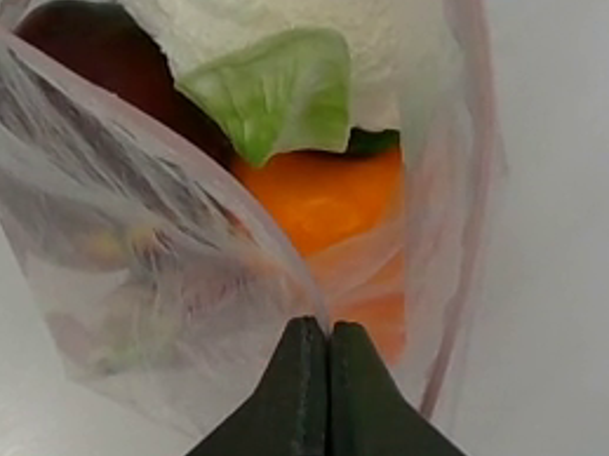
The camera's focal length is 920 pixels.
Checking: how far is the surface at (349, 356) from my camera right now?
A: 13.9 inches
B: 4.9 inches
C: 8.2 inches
B: 4.9 inches
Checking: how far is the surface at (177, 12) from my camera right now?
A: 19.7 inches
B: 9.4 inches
B: 9.4 inches
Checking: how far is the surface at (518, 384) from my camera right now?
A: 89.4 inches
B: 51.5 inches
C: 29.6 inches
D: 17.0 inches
D: 17.0 inches
